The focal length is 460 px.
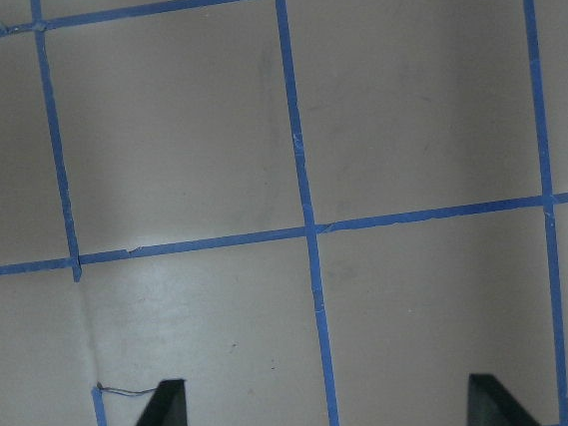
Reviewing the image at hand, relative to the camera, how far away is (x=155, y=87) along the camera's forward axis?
470 millimetres

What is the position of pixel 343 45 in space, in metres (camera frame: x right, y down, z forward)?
(0.059, -0.165, 0.458)

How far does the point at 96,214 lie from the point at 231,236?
14.1cm

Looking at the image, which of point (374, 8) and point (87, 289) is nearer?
point (374, 8)

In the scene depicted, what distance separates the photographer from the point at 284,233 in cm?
47.4

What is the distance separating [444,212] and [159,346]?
1.070 ft

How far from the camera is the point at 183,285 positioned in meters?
0.48

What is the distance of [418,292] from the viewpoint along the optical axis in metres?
0.47

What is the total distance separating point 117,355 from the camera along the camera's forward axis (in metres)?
0.49

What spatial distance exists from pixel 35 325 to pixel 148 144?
0.749 feet

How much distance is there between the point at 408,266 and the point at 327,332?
0.352ft

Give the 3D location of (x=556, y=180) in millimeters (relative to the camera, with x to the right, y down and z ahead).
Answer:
(271, -33, 458)

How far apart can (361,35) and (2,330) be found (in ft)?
1.58

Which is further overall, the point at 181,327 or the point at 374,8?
the point at 181,327

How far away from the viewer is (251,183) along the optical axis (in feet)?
1.55

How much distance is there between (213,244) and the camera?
0.48 metres

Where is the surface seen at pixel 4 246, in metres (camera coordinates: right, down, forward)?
(-0.293, 0.036, 0.488)

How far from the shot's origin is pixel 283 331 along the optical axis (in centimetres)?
48.1

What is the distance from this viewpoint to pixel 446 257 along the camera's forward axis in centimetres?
46.8

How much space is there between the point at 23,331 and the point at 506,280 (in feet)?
1.66
